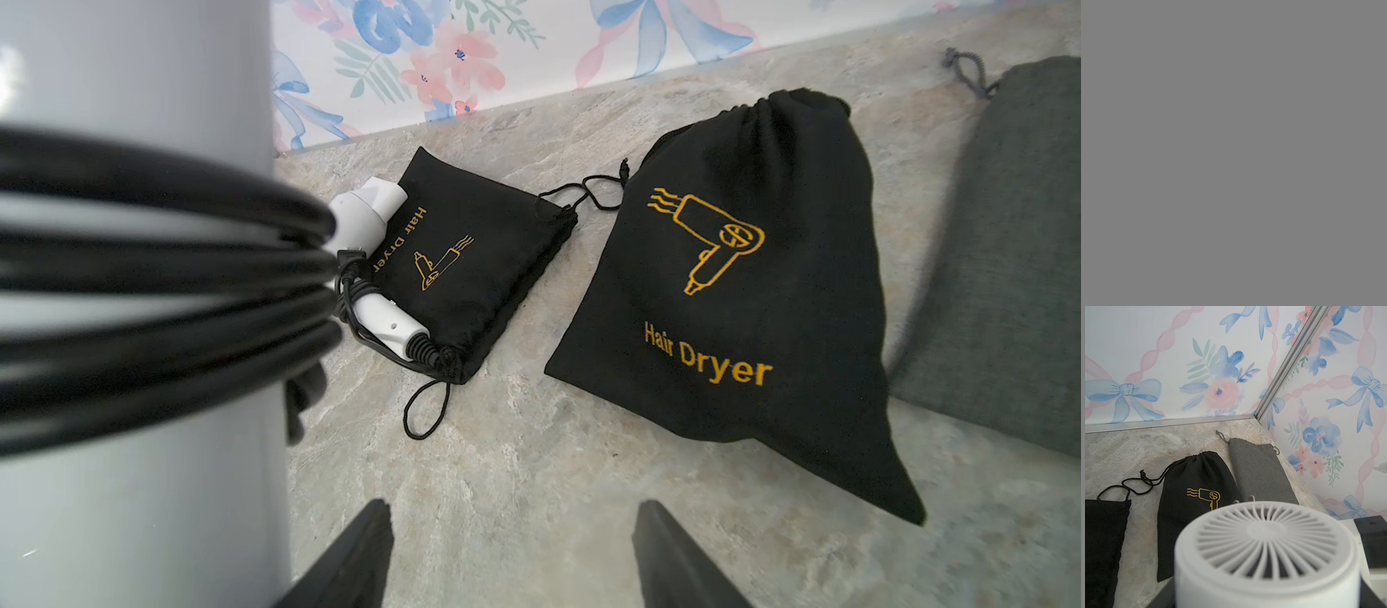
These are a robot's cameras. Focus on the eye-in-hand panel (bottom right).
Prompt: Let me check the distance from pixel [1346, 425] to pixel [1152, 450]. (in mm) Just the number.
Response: 593

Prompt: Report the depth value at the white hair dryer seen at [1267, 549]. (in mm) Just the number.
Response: 65

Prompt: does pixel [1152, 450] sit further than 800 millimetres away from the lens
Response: no

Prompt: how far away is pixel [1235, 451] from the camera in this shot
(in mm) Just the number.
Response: 536

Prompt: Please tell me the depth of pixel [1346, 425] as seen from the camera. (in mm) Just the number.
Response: 532

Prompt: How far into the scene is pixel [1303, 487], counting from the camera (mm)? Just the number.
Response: 608

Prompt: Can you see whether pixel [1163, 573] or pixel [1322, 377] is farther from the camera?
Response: pixel [1322, 377]

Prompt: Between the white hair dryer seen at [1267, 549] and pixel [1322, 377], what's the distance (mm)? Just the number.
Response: 653

